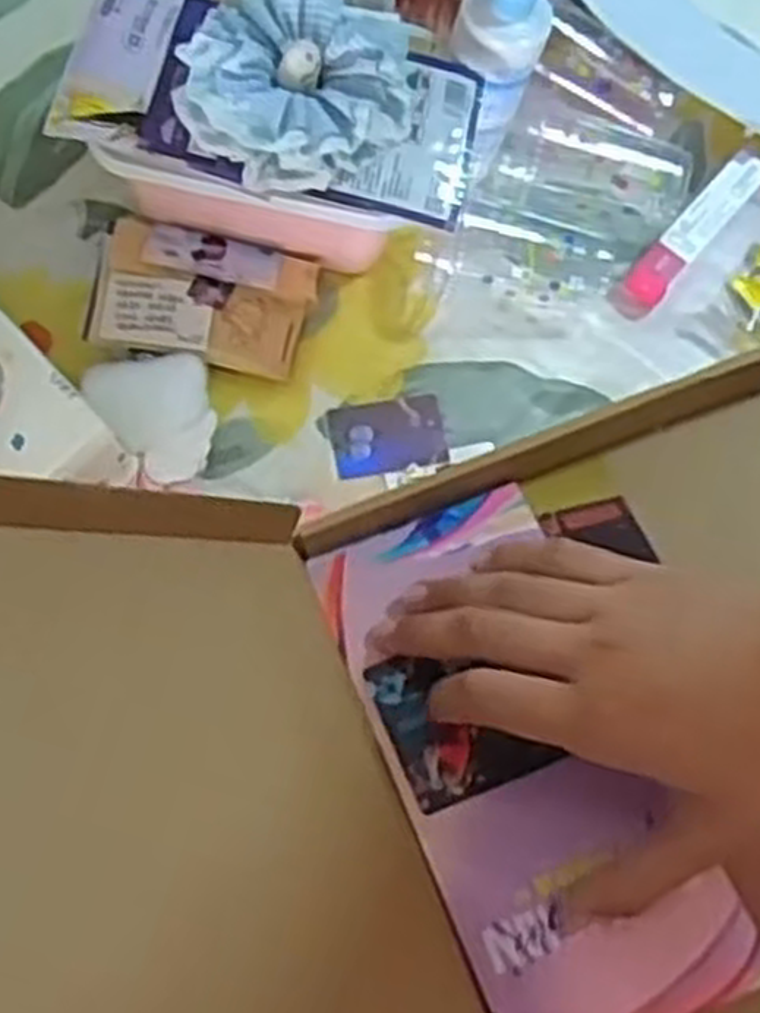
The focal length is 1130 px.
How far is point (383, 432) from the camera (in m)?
0.860
